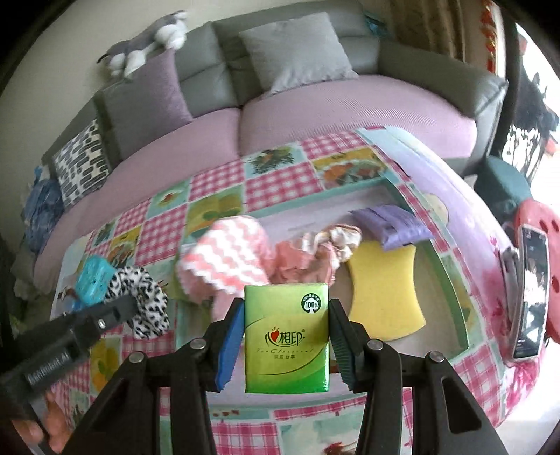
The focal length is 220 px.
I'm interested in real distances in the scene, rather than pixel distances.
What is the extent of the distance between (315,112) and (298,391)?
0.602m

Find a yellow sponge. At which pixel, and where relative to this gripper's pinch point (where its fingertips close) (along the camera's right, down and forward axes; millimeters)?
[383, 298], offset (88, 9, 44)

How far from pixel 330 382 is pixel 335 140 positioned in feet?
1.330

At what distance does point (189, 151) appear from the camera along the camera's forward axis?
0.548 meters

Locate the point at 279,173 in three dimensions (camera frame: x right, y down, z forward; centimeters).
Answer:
(-0.8, -13.0, 36.6)

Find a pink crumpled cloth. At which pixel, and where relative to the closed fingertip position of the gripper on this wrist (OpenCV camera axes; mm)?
(315, 252), offset (29, -31, 71)

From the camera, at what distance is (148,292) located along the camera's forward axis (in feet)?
0.442

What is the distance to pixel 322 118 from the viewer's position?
470 mm

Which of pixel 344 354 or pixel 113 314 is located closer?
pixel 344 354

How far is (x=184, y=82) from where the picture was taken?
706 millimetres

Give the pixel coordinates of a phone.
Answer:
(529, 294)

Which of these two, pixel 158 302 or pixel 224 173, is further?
pixel 224 173

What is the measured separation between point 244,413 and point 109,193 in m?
0.843

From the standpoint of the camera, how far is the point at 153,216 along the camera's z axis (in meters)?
0.401

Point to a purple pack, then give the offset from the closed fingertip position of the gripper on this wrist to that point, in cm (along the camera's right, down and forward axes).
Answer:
(389, 224), offset (10.3, -5.9, 6.5)

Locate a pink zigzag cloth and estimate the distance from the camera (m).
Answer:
(228, 259), 0.181 m

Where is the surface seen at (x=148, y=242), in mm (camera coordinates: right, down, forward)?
(-264, -10, 360)

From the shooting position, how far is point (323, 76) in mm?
622

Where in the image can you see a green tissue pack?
(287,340)

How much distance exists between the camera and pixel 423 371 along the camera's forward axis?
62 millimetres

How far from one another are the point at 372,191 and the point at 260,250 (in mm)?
171

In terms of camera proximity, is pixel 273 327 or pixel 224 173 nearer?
pixel 273 327

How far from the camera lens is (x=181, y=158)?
54.0 cm
